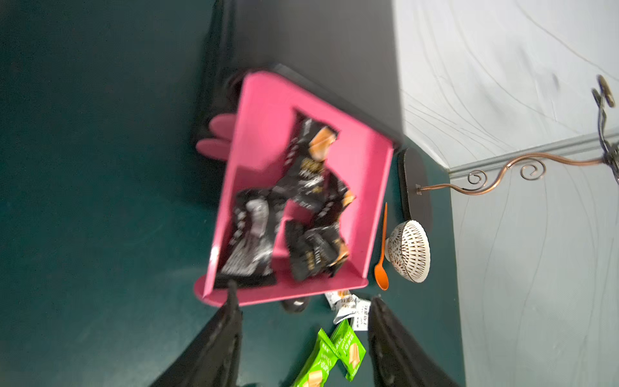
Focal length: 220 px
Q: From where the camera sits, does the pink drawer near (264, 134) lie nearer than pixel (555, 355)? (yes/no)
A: yes
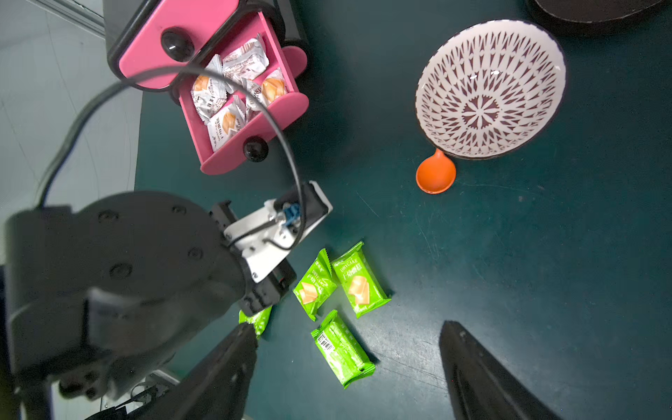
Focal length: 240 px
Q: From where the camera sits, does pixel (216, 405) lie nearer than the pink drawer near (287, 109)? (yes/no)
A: yes
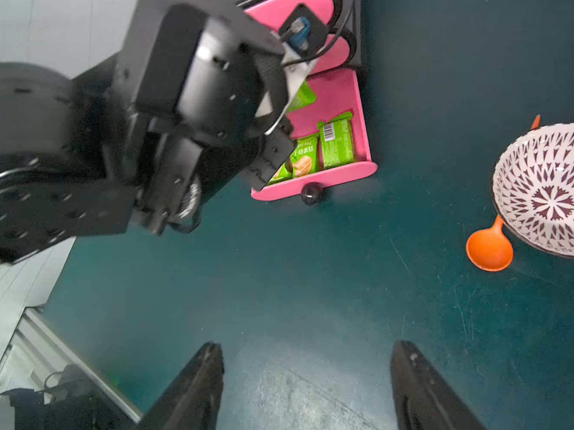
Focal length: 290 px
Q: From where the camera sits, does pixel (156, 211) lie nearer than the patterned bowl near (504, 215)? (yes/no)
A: yes
